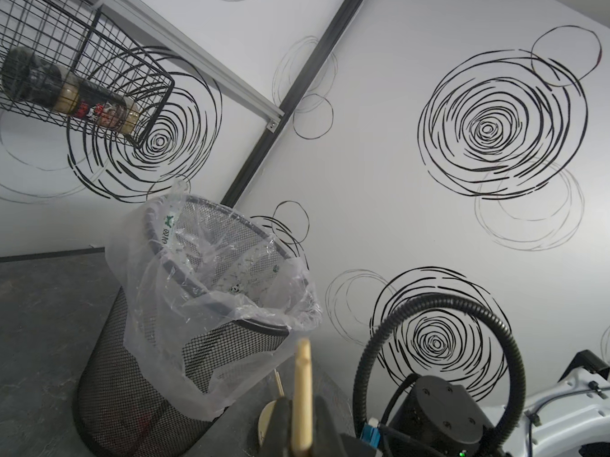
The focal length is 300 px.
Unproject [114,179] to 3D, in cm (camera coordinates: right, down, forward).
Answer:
(-37.6, -8.9, 59.0)

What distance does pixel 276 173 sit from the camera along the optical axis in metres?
0.89

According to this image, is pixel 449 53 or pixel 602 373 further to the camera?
pixel 449 53

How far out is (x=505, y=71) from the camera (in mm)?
689

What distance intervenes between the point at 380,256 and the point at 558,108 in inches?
18.86

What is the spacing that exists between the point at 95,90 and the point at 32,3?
0.14m

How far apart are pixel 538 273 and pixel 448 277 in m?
0.18

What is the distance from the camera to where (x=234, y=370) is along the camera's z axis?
12.03 inches

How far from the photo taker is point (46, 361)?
0.40 m

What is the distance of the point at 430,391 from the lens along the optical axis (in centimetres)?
26.1

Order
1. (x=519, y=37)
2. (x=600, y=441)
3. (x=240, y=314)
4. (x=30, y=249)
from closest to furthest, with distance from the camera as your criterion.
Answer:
(x=240, y=314)
(x=600, y=441)
(x=30, y=249)
(x=519, y=37)

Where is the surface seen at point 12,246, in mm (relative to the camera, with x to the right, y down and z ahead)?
(-494, 30, 498)

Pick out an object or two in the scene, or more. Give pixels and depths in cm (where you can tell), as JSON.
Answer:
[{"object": "lined mesh wastebasket", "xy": [122, 395]}, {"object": "tan stick", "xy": [302, 395], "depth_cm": 8.5}]

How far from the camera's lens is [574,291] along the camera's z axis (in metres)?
0.65

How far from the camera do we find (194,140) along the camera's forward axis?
68.8 centimetres

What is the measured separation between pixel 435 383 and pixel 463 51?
0.72m

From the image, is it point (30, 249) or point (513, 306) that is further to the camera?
point (513, 306)

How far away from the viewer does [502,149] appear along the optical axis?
692mm
